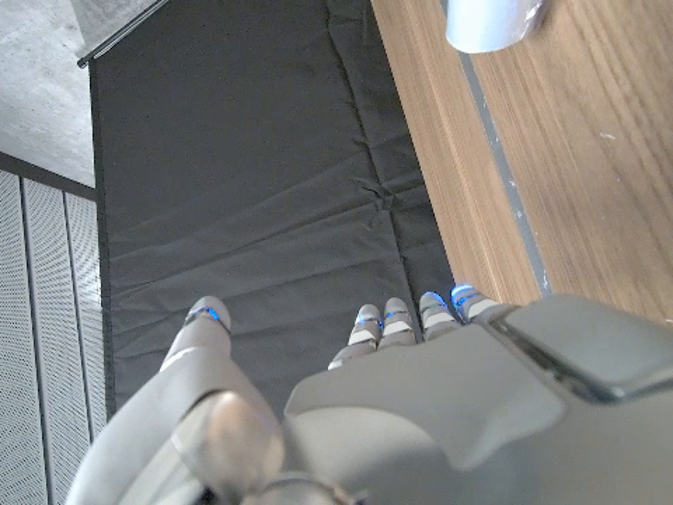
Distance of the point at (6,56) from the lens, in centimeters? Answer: 95.1 cm or so.
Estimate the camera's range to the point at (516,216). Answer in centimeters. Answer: Somewhere near 26.8 cm.
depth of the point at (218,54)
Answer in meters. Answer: Depth: 0.830 m.
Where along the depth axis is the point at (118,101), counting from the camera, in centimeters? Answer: Depth: 92.2 cm.
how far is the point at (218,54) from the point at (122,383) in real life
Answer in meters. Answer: They're about 0.833 m apart.
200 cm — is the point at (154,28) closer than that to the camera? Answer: Yes.
